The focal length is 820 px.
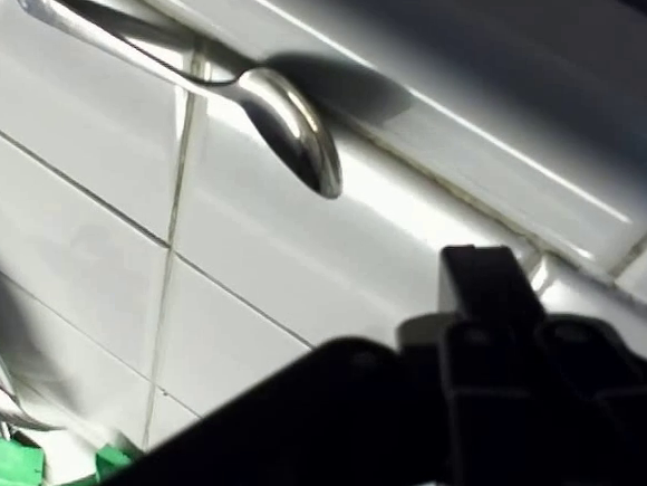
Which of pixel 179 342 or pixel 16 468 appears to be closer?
pixel 179 342

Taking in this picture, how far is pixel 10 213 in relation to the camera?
1.207 ft

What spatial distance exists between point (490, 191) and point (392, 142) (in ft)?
0.10

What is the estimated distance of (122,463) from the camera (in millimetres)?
469

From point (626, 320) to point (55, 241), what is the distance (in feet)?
0.81

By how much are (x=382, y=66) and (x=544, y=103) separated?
0.134ft

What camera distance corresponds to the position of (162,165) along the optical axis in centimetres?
28.1

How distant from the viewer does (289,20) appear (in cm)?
20.8

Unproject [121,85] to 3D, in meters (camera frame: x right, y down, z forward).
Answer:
(-0.066, -0.051, 0.265)

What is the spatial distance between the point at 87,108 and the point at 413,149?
0.13m

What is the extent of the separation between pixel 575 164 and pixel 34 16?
0.593 feet

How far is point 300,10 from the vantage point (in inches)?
8.08

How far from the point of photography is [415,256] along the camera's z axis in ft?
0.79

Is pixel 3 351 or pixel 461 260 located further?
pixel 3 351

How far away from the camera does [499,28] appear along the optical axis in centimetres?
19.5

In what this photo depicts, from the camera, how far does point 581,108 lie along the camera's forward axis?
188 mm

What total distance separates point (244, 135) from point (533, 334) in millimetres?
139

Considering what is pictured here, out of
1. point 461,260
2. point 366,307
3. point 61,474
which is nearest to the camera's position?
point 461,260

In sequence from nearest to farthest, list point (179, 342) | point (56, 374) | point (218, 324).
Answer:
point (218, 324) < point (179, 342) < point (56, 374)

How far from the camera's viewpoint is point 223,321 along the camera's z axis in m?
0.33

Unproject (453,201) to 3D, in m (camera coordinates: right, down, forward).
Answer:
(0.035, -0.011, 0.218)

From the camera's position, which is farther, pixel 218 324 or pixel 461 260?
pixel 218 324

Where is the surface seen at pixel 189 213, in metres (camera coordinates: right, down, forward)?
(-0.048, -0.011, 0.291)
